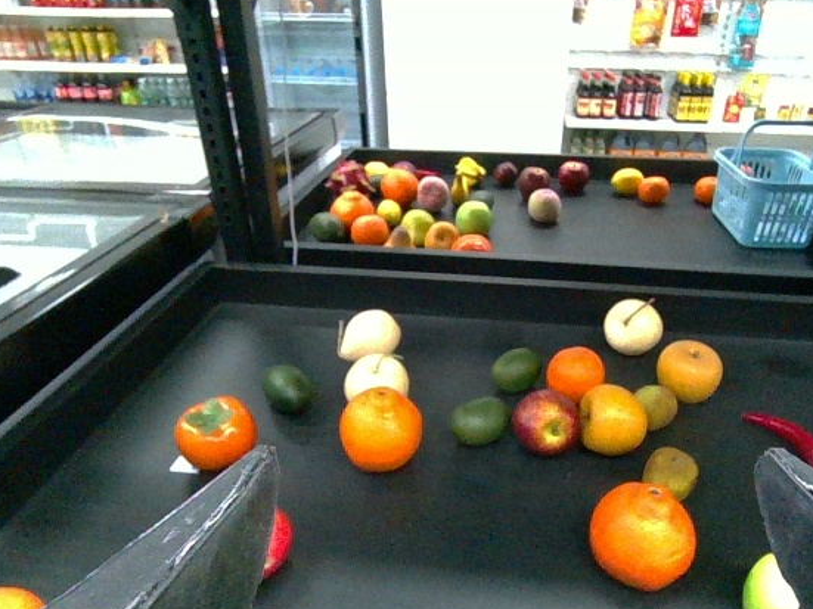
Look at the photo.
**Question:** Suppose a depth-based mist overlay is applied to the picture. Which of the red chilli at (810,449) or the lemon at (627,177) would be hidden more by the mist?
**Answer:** the lemon

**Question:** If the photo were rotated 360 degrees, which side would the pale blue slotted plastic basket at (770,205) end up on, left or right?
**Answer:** right

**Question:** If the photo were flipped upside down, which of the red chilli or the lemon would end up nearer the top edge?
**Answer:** the red chilli

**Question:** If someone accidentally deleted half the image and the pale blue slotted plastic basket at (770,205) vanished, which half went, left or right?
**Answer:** right

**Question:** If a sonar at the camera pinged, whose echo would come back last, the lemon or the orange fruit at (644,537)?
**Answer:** the lemon

